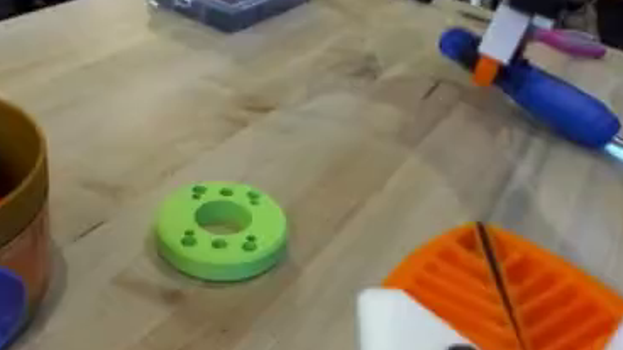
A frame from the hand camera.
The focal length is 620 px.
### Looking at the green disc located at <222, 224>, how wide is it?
Probably around 0.086 m.

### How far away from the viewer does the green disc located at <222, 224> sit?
Approximately 0.431 m.

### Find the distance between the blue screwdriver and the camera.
It's roughly 0.614 m from the lens.

